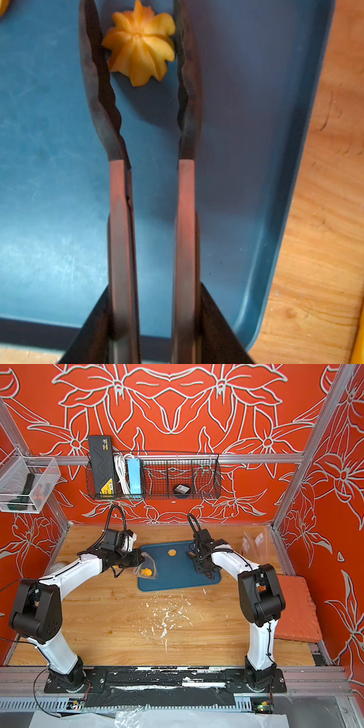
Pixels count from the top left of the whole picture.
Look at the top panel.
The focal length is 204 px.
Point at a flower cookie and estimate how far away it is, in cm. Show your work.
Pixel: (140, 43)
Endpoints: (108, 29), (173, 60)
Size in the image = sqrt((173 - 108)^2 + (60 - 29)^2) = 72 px
True size: about 3.9 cm
Depth = focal length * true size / size in the image = 204 * 3.9 / 72 = 11.1 cm
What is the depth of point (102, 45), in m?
0.115
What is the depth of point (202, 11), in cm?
13.1
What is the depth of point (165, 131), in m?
0.136
